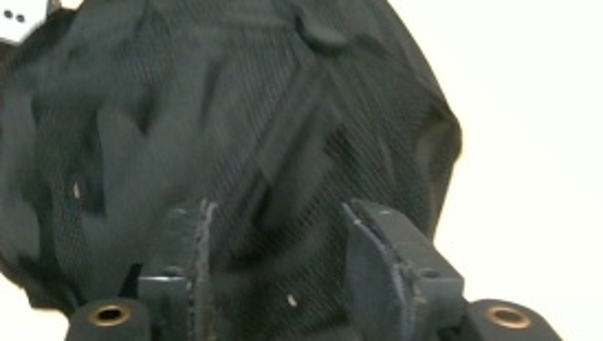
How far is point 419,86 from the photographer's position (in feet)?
0.507

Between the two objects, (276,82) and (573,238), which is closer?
(276,82)

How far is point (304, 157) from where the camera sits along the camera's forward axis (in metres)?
0.128

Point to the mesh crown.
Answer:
(256, 108)

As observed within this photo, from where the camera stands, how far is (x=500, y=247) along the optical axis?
382 millimetres

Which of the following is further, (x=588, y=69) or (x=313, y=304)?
(x=588, y=69)

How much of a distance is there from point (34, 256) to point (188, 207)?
0.206 feet

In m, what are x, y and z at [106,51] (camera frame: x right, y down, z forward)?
(-0.051, -0.031, 0.123)

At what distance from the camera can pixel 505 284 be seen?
1.227ft

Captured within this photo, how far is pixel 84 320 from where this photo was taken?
0.210 ft

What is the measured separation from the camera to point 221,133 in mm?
120

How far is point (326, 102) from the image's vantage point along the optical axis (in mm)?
129

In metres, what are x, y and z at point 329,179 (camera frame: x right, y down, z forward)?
(0.007, 0.003, 0.133)

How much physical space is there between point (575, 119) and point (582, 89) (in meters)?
0.029

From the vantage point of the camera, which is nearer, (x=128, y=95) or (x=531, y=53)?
(x=128, y=95)

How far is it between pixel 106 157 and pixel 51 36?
0.042 m

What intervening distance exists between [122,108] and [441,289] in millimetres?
88

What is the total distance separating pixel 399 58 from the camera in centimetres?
15.0
